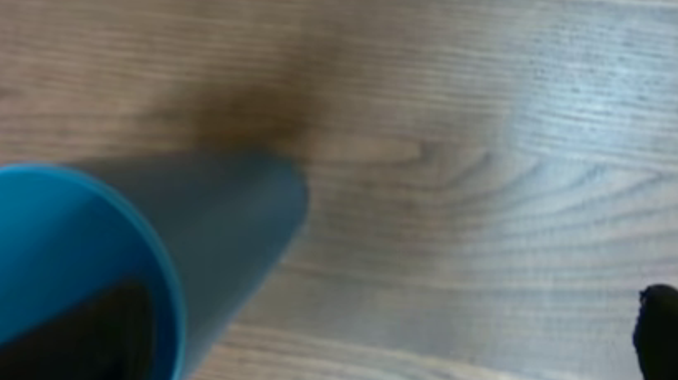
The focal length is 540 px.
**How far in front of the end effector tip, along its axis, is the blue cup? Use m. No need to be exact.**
0.06

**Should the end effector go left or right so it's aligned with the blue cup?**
left

